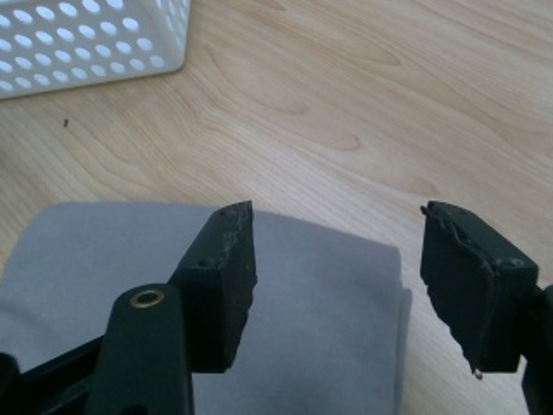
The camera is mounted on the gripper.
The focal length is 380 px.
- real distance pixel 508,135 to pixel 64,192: 0.265m
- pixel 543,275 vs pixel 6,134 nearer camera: pixel 543,275
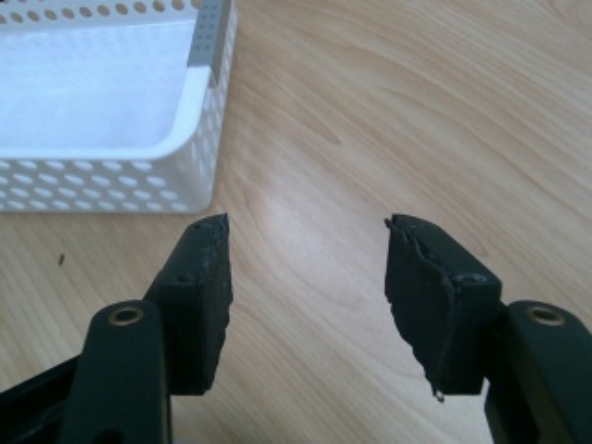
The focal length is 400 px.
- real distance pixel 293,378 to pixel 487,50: 0.226m
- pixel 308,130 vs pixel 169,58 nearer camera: pixel 308,130
